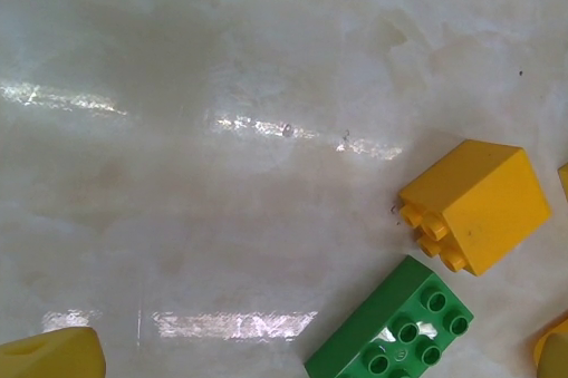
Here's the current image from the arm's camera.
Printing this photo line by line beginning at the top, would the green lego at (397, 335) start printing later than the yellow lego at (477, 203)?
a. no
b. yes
b.
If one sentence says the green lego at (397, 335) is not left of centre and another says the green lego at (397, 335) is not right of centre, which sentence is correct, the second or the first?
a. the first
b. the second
a.
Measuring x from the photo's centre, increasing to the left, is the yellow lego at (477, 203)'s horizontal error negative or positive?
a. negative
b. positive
a.
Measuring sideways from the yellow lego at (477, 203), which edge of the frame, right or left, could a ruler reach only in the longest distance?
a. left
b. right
a.
